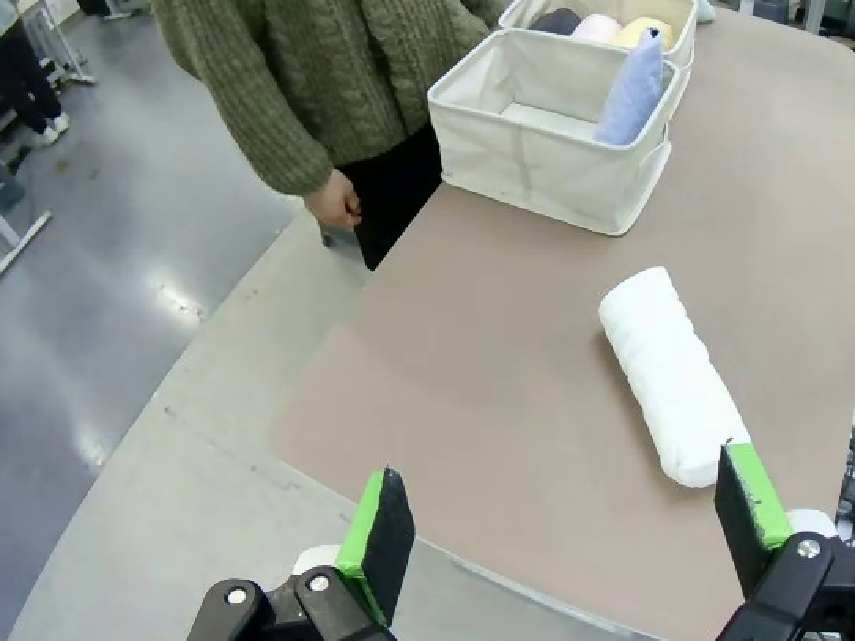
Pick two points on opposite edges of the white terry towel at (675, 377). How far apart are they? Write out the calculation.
Actual span ~ 8.0 cm
Endpoints: (634, 396), (709, 363)
Span in pixels = sqrt((709 - 634)**2 + (396 - 363)**2) = 82 px
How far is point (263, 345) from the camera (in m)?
1.713
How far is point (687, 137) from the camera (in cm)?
81.4
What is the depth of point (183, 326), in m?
1.800
